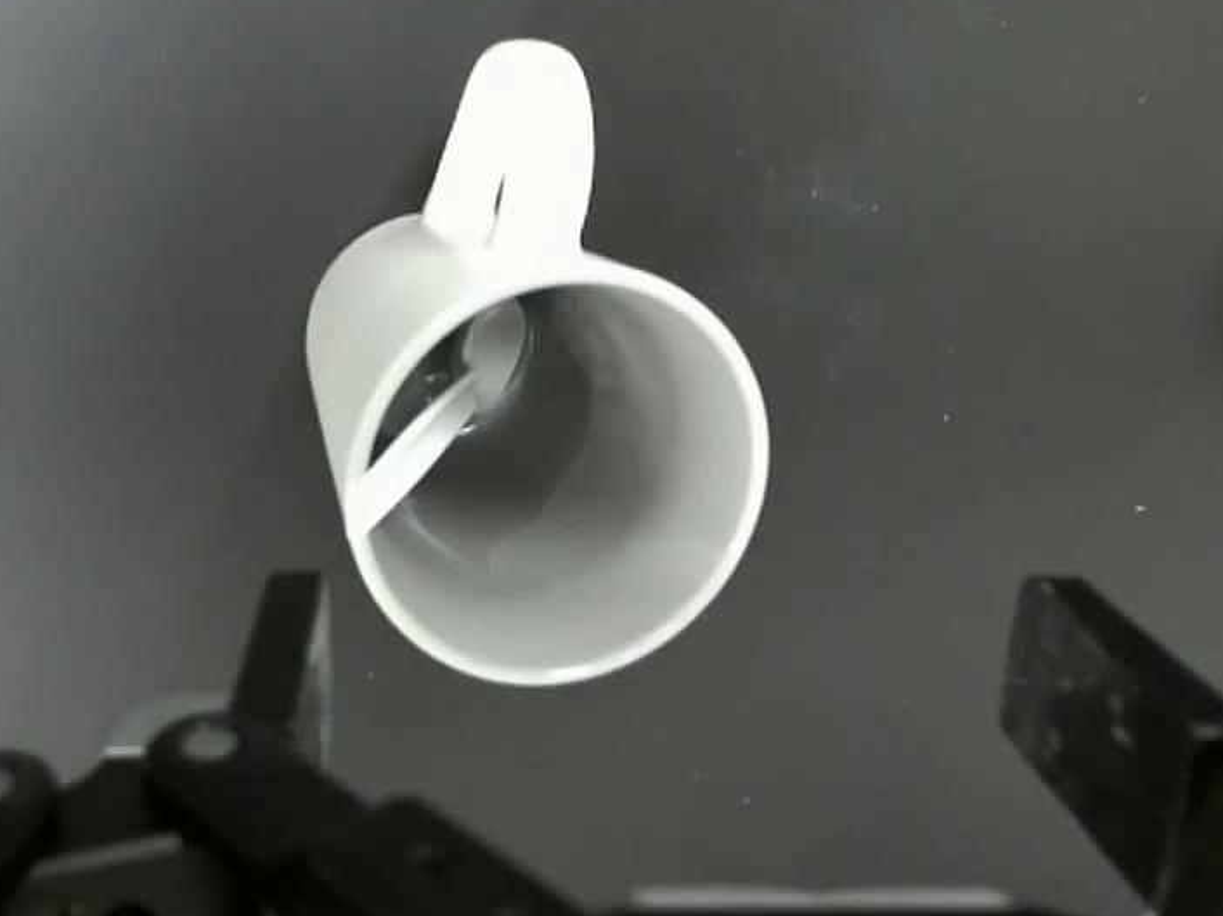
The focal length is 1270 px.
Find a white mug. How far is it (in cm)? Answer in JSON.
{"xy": [543, 418], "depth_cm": 37.4}
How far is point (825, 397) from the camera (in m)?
0.40
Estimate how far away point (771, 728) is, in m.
0.44
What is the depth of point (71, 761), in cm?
38.4
